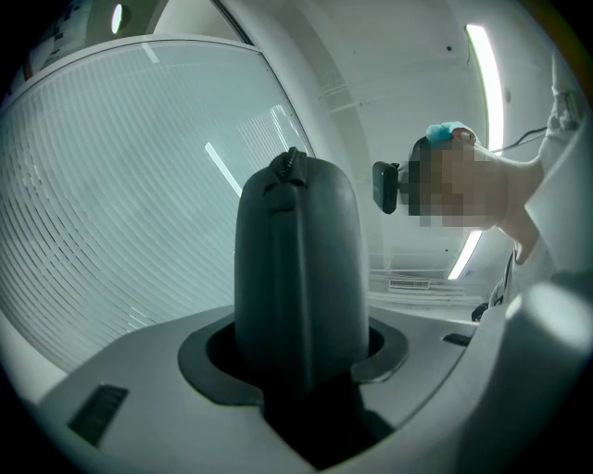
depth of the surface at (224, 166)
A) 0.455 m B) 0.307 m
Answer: A) 0.455 m
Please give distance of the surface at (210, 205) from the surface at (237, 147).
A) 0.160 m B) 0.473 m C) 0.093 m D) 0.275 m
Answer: D) 0.275 m
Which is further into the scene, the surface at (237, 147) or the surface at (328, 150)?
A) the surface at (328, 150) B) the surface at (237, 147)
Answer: A) the surface at (328, 150)
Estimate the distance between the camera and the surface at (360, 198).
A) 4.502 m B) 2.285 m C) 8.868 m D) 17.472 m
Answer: B) 2.285 m
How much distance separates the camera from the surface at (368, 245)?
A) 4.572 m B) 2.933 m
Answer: B) 2.933 m
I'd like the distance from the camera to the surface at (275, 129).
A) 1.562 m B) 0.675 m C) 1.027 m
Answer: B) 0.675 m
